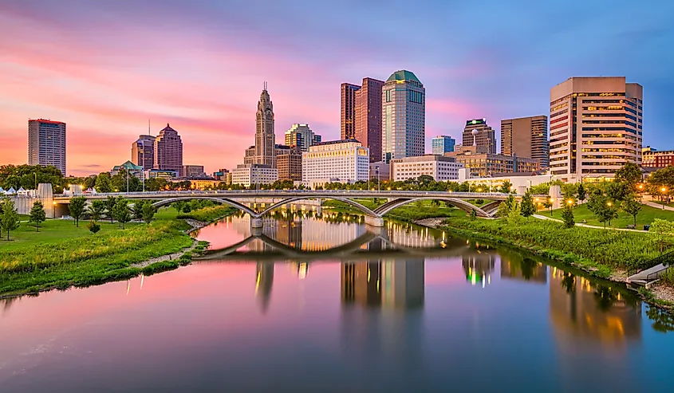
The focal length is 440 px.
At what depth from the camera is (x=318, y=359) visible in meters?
18.5

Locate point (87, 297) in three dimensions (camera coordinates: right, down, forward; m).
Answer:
(-15.06, 6.11, 26.47)

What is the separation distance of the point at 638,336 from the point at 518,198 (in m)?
53.6

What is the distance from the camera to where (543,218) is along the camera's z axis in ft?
194

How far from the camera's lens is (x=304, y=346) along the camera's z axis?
65.5 ft

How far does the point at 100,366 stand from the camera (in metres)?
17.4

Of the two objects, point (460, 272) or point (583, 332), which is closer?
point (583, 332)

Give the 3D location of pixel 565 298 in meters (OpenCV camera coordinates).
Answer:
(14.73, 6.57, 28.23)

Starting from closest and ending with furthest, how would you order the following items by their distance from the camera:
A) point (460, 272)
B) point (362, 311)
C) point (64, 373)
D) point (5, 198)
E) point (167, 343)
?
point (64, 373) < point (167, 343) < point (362, 311) < point (460, 272) < point (5, 198)

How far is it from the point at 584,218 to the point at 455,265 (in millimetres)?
23710

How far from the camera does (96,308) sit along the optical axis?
24.7 m

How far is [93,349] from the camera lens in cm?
1919

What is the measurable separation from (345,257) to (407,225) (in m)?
35.0

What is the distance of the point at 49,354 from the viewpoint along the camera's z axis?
60.4 feet

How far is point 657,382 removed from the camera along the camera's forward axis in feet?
54.6

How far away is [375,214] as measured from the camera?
76.4 metres

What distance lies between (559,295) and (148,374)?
2517 cm

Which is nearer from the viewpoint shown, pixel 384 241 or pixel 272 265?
pixel 272 265

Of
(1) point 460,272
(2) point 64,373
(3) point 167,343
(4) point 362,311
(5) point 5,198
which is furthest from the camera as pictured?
(5) point 5,198

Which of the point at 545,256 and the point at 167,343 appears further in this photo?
the point at 545,256

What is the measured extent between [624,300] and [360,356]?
58.5 feet

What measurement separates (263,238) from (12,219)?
1172 inches

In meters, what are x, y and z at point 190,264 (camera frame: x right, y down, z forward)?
(-12.85, 5.93, 38.41)
